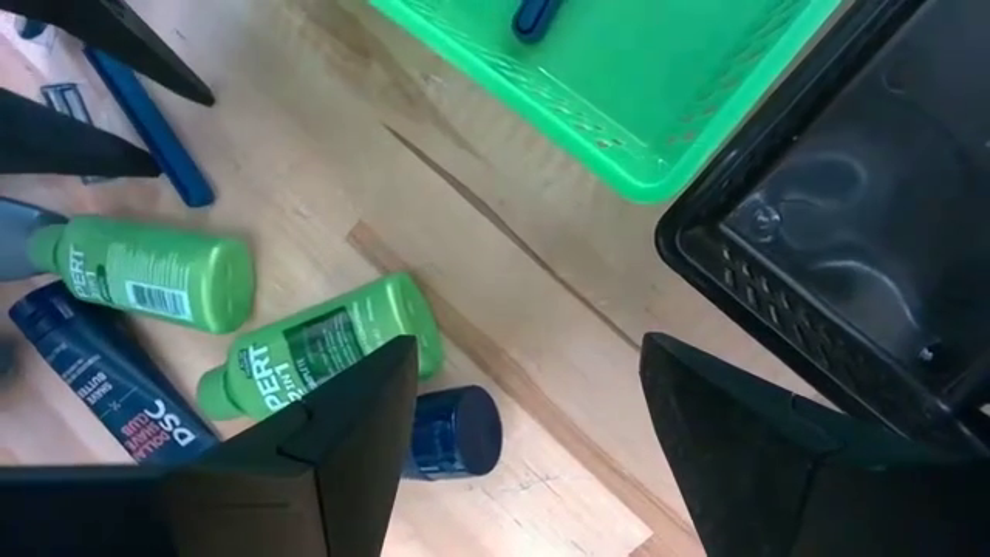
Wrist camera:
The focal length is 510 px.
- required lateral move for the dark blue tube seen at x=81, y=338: left
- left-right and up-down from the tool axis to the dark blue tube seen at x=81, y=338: 18.5 centimeters left, then 4.4 centimeters down
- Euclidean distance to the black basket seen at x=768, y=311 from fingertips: 5.5 centimeters
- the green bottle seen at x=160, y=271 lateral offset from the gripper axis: 13.8 centimeters left
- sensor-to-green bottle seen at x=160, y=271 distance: 19.3 centimeters
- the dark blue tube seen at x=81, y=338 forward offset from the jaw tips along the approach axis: 9.3 centimeters
